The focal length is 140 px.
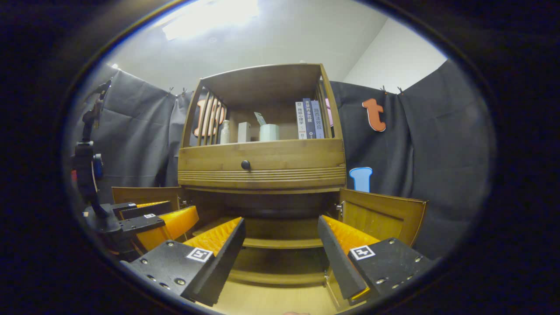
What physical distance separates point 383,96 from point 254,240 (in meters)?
1.302

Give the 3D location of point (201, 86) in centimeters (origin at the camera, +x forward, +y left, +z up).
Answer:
(49.5, 37.3, 39.7)

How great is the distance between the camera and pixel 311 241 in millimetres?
385

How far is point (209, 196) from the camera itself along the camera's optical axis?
0.527m

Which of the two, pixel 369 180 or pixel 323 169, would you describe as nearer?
pixel 323 169

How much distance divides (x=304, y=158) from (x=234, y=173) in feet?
0.613

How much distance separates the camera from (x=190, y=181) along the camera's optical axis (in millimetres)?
356

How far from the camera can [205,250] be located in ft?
0.208

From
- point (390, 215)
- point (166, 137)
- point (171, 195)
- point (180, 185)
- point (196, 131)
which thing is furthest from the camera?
point (196, 131)

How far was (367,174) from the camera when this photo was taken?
27.10 inches

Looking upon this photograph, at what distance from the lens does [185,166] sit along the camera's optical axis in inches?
14.33

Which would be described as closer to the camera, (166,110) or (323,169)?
(323,169)

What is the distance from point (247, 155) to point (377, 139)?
0.790 meters

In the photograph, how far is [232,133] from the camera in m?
0.723

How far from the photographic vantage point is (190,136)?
431 mm

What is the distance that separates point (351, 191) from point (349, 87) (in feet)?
3.088

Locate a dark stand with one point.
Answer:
(87,175)

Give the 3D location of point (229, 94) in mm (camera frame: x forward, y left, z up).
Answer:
(641, 275, 403)
